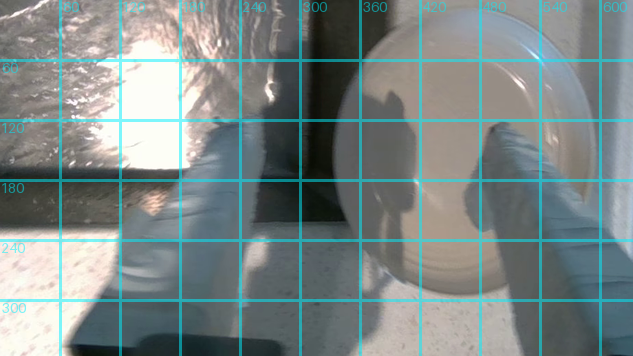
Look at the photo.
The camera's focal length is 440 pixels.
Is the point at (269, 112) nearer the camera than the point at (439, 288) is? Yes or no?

No.

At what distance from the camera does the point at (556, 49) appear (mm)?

307

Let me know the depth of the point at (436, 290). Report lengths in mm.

306

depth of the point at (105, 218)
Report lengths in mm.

299

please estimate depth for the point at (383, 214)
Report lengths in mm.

302

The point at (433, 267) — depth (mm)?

307

